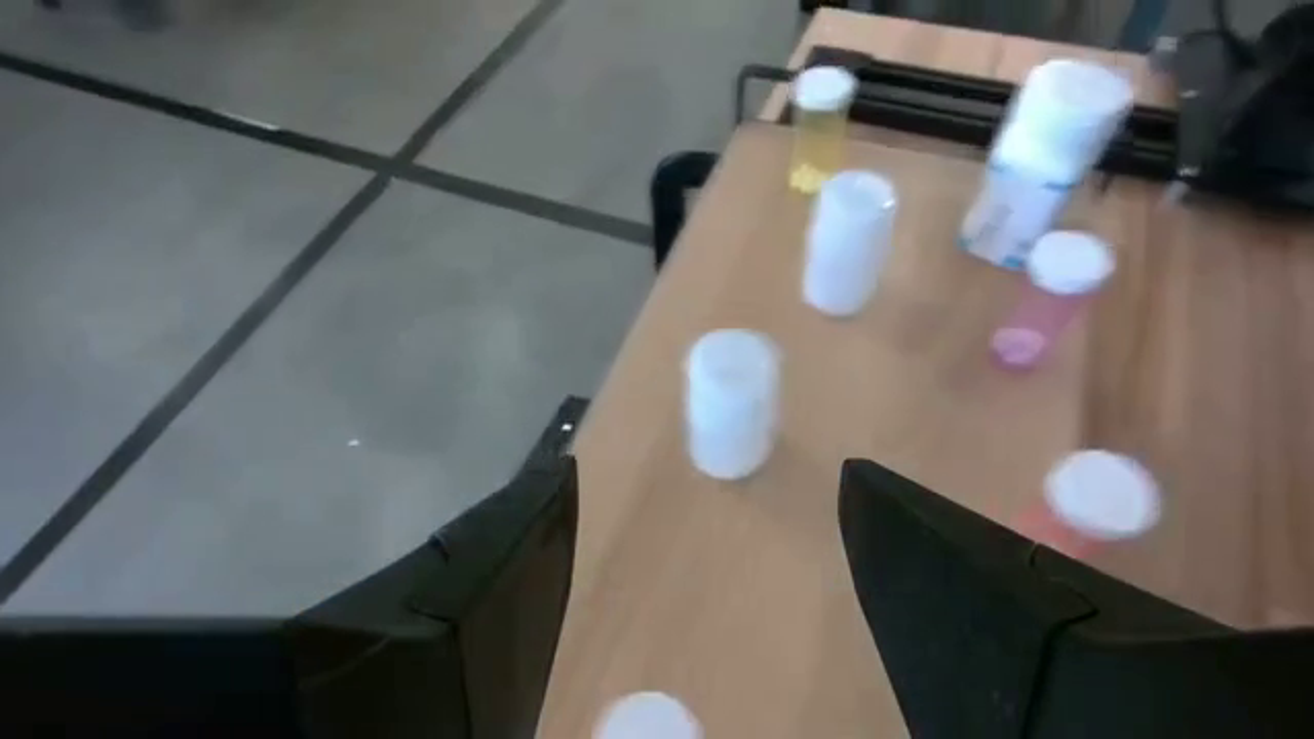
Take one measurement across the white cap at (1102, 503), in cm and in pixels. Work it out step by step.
Physical span ≈ 2.7 cm
Edge pixels: (1102, 450), (1102, 538)
Span in the image = 538 − 450 = 88 px
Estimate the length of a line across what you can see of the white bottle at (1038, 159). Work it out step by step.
Physical span ≈ 3.8 cm
Edge pixels: (999, 135), (1078, 183)
Span in the image = √((1078 − 999)² + (183 − 135)²) = 92 px
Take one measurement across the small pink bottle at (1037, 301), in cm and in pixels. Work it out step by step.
Physical span ≈ 6.2 cm
Edge pixels: (994, 355), (1091, 235)
Span in the image = √((1091 − 994)² + (355 − 235)²) = 154 px
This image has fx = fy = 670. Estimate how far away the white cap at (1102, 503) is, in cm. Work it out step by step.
Distance from the camera = focal length × physical span / span in the image = 670 × 2.7 / 88 = 20.6 cm
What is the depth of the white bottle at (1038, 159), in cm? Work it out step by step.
Distance from the camera = focal length × physical span / span in the image = 670 × 3.8 / 92 = 27.7 cm
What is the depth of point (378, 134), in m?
2.022
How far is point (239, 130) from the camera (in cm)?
208.5
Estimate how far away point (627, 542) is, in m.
0.255
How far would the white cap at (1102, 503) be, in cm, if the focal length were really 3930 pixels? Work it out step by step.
Distance from the camera = focal length × physical span / span in the image = 3930 × 2.7 / 88 = 120.6 cm
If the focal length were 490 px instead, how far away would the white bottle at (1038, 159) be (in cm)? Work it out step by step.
Distance from the camera = focal length × physical span / span in the image = 490 × 3.8 / 92 = 20.2 cm
